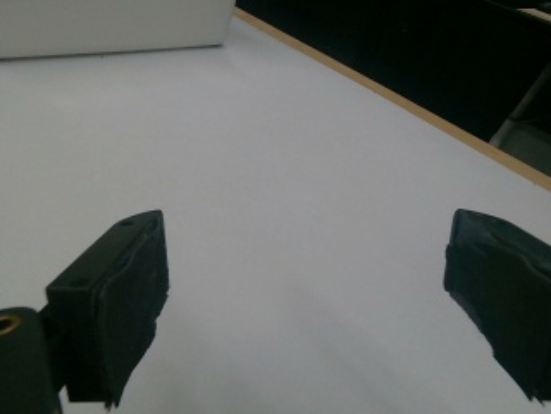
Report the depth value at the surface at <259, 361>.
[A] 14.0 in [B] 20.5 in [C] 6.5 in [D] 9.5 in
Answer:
C
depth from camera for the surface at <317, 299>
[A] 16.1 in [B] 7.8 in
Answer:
B
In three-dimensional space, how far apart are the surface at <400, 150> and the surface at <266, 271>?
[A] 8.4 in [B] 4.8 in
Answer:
A
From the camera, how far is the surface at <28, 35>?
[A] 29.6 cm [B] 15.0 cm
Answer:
A
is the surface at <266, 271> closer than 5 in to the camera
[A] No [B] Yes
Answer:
A
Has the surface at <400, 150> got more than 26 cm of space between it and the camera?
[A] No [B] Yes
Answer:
B
